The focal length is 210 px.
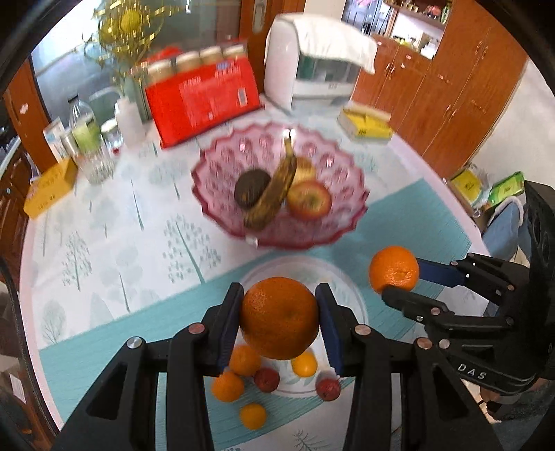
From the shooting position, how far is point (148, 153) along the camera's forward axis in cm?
40.8

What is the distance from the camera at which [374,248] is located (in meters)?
0.347

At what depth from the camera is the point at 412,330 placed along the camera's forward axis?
277 millimetres

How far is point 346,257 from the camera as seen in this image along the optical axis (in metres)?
0.332

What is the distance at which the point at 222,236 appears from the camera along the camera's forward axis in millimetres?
326

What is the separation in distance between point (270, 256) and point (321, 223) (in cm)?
9.1

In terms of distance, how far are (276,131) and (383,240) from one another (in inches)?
11.57

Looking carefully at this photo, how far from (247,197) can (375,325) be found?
0.275 m

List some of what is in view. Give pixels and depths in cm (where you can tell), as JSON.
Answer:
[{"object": "brown banana", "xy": [272, 196], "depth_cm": 30.3}, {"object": "dark avocado", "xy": [252, 187], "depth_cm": 31.0}, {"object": "yellow pack", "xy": [368, 125], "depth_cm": 47.1}, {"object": "red package", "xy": [201, 101], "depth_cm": 38.5}, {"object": "yellow box", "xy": [50, 187]}, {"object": "pink glass fruit bowl", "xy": [215, 194]}]

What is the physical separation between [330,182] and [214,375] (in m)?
0.361

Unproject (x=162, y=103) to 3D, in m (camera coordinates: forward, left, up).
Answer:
(0.330, 0.233, 0.271)

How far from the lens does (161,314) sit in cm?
25.4

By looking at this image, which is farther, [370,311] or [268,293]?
[370,311]

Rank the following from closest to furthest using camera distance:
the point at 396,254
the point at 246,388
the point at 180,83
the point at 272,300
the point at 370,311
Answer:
the point at 272,300 < the point at 396,254 < the point at 246,388 < the point at 370,311 < the point at 180,83

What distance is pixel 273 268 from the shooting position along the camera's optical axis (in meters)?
0.310

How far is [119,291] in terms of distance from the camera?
25.6 cm

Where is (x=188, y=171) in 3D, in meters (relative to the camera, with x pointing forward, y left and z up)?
(0.387, 0.174, 0.128)

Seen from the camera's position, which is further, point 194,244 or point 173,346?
point 194,244
